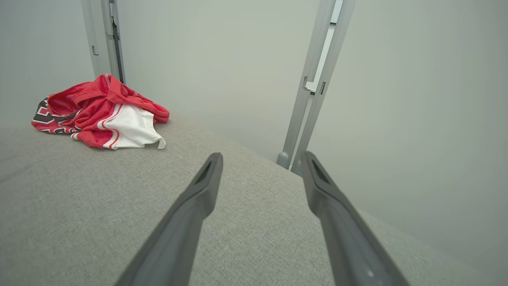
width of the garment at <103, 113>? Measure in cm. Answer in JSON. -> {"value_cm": 20.0}
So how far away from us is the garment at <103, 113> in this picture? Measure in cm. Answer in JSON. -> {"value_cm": 36.5}
